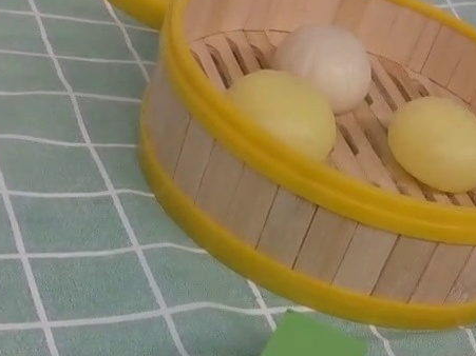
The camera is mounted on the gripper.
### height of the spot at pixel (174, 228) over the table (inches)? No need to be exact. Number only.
0

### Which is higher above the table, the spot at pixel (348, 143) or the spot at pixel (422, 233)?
spot at pixel (422, 233)

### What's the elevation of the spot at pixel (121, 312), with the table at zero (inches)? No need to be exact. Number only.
0

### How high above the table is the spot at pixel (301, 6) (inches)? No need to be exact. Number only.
2

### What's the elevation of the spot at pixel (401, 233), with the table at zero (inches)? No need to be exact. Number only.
2

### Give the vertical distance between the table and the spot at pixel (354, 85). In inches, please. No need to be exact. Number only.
2

